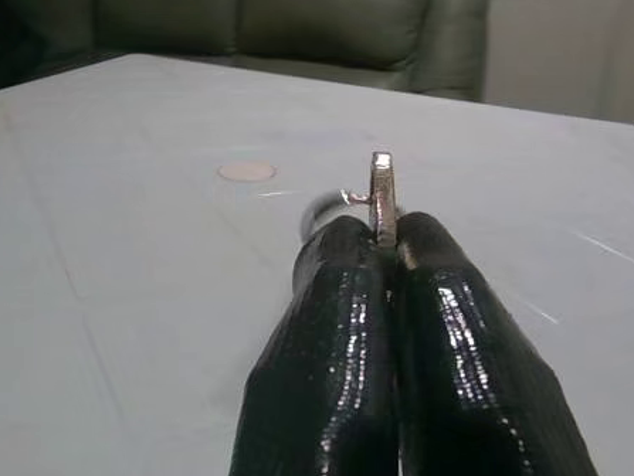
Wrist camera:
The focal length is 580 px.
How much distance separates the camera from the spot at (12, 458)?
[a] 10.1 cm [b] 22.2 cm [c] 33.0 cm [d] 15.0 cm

b

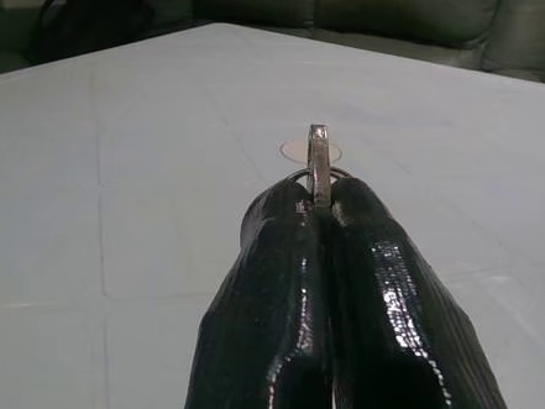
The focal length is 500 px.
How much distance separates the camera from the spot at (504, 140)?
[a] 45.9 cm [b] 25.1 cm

a

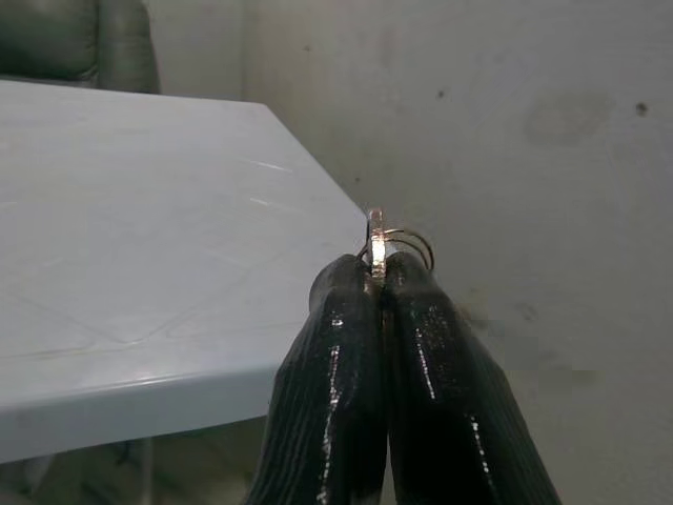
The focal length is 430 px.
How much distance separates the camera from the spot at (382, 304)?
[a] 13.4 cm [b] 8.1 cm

b

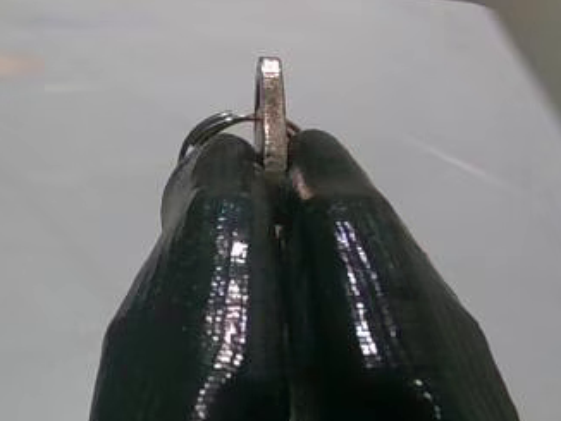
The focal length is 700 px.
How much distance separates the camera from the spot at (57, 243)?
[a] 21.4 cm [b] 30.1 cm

b

